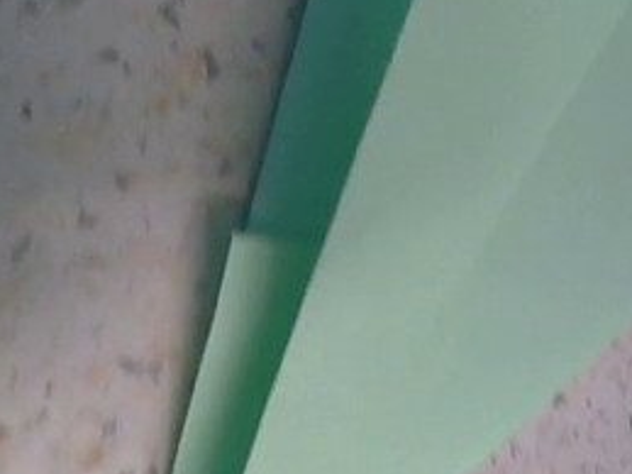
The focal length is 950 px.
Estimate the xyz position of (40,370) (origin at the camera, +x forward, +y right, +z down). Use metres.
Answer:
(0.131, -0.036, 0.018)

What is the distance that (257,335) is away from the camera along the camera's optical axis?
148 mm

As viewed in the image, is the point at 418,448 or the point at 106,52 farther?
the point at 418,448

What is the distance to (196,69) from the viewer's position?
0.449 feet

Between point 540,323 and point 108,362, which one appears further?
point 540,323

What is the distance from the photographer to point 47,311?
0.429 feet

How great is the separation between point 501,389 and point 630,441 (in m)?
0.046

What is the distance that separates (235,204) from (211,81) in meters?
0.018

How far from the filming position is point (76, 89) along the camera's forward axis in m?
0.128

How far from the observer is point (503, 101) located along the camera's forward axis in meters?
0.168

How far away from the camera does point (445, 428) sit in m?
0.173

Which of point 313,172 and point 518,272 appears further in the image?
point 518,272

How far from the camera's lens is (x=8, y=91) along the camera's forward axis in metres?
0.124

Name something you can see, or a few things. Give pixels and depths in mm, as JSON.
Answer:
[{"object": "plane", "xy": [469, 182], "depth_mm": 167}]

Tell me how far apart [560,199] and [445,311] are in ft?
0.111

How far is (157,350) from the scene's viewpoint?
140 mm

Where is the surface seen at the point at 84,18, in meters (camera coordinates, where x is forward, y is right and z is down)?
(0.127, -0.029, -0.028)

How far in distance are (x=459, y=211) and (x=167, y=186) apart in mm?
54
